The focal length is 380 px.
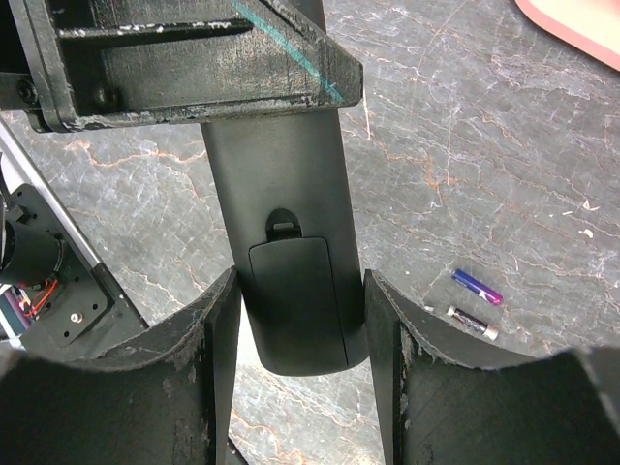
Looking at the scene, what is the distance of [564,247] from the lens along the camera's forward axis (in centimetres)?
32.1

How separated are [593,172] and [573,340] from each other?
0.486ft

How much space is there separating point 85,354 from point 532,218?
17.49 inches

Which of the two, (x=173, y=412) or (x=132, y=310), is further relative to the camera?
(x=132, y=310)

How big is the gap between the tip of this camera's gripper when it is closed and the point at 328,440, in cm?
23.4

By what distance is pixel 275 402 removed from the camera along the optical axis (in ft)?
1.104

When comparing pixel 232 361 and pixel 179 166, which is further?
pixel 179 166

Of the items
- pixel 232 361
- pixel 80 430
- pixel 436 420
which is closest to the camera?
pixel 80 430

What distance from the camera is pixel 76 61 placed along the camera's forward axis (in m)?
0.099

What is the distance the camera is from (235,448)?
334mm

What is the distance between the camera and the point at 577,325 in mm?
305

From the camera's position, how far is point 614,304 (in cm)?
30.4

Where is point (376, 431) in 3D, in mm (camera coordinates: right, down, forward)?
(57, 167, 315)

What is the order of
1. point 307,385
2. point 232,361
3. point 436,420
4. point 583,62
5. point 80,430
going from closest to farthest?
point 80,430
point 436,420
point 232,361
point 307,385
point 583,62

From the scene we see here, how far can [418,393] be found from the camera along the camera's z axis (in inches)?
2.89

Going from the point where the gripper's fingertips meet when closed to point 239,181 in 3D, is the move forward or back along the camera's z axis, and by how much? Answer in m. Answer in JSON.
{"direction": "back", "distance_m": 0.023}

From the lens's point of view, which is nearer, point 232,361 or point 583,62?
point 232,361

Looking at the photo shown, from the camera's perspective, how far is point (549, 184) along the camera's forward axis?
1.103 feet

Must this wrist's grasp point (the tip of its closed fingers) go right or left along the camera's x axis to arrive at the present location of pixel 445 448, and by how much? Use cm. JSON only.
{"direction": "right", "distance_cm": 2.7}

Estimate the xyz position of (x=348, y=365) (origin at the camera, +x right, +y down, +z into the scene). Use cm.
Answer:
(1.5, 5.0, 14.3)

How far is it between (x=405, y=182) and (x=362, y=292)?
9.55 inches

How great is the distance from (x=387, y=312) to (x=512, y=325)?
26.7cm

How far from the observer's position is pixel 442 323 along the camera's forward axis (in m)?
0.094

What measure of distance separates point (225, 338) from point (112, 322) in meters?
0.337

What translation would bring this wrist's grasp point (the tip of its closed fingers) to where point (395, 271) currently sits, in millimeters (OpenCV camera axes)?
(82, 17, 195)

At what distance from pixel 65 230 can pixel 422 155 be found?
39.6cm

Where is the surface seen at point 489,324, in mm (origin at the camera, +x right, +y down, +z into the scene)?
(153, 77, 318)
